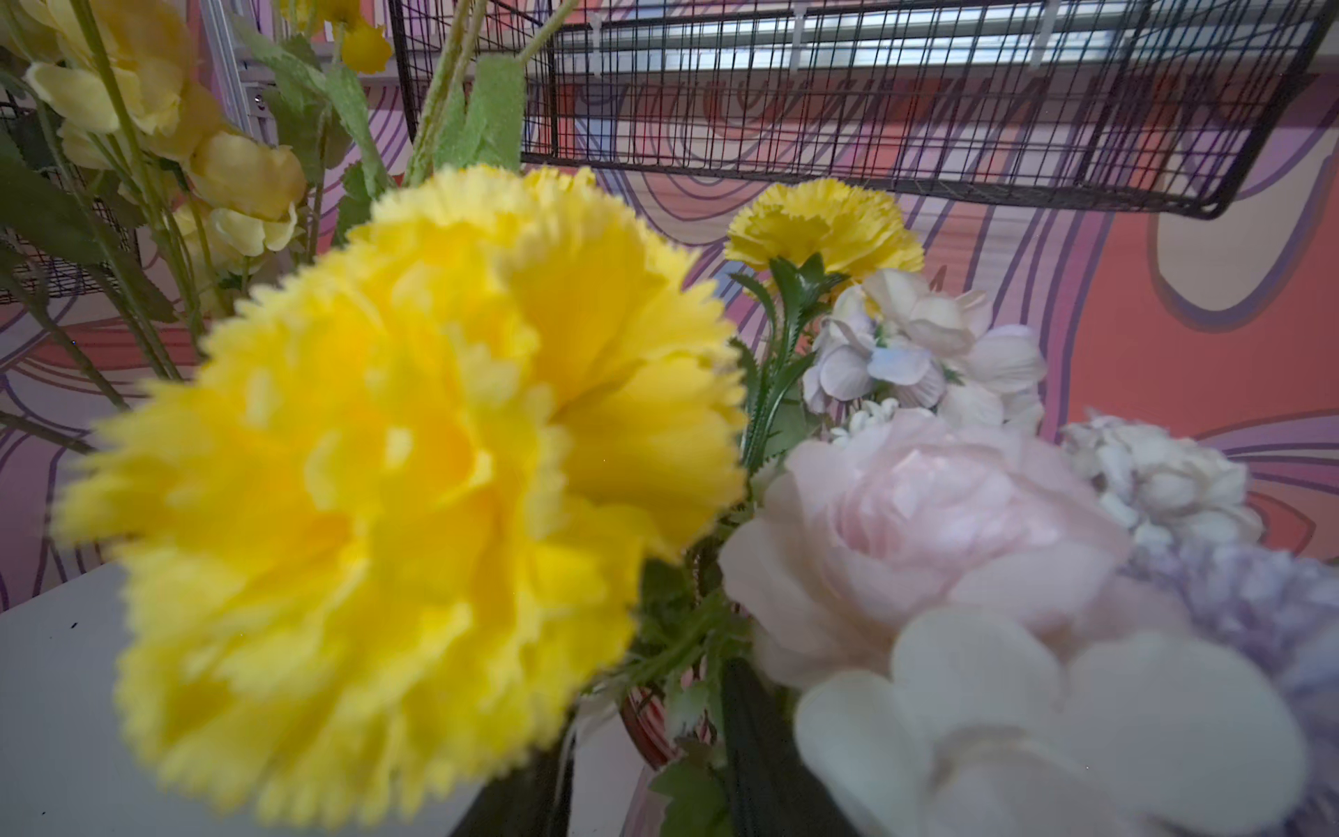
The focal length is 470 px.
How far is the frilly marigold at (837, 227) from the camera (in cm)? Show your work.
Physical size ≈ 6.7 cm
Endpoints: (733, 219), (912, 234)
Size in the image = √((912 - 733)² + (234 - 219)²) = 180 px
Distance from the camera = focal length · physical size / size in the image = 470 · 6.7 / 180 = 17.5 cm
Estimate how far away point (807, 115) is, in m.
0.354
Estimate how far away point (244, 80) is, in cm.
53.3
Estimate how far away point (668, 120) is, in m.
0.394
